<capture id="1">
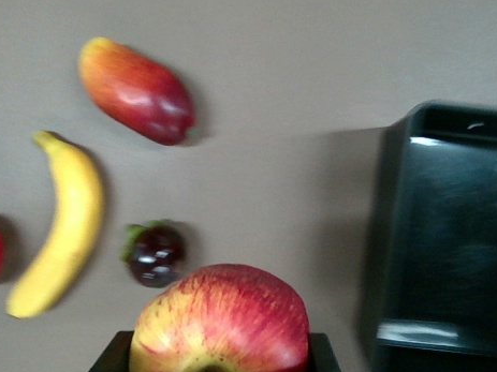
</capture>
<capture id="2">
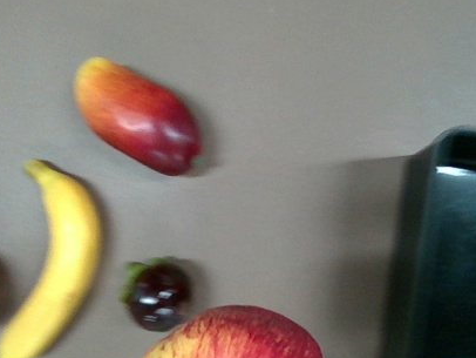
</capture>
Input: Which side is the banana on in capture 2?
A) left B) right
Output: A
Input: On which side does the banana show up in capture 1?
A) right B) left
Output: B
